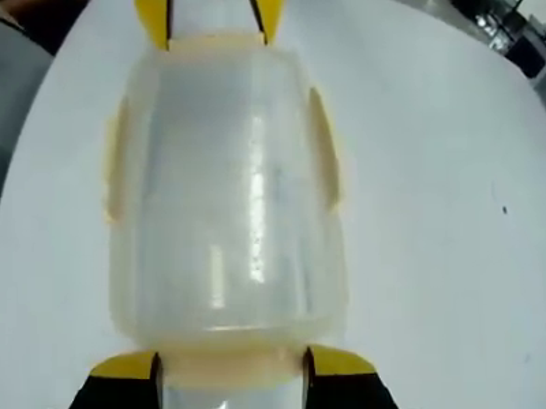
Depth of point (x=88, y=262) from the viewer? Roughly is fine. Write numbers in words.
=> eighteen centimetres
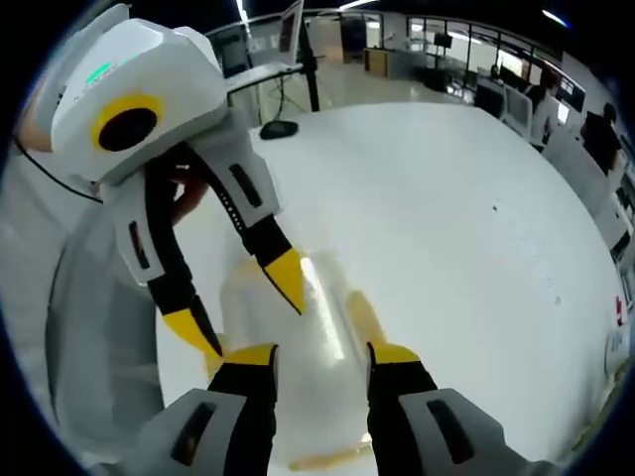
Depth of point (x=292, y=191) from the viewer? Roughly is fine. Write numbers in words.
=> thirty-four centimetres
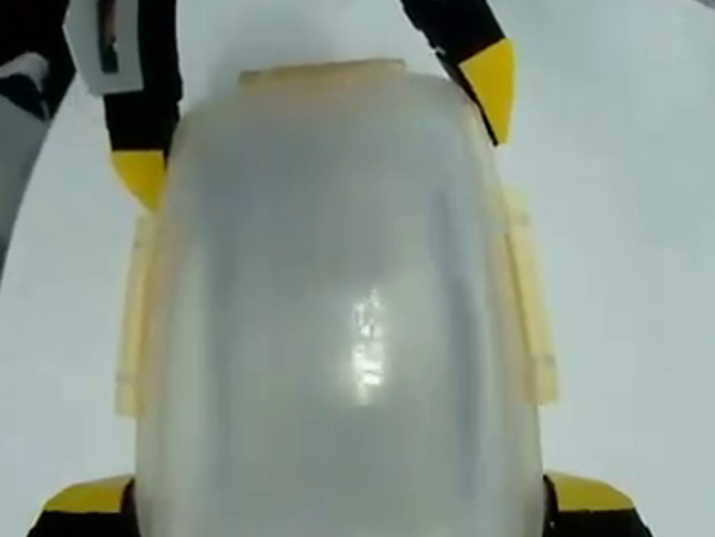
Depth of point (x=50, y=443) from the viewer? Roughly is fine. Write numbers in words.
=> fifteen centimetres
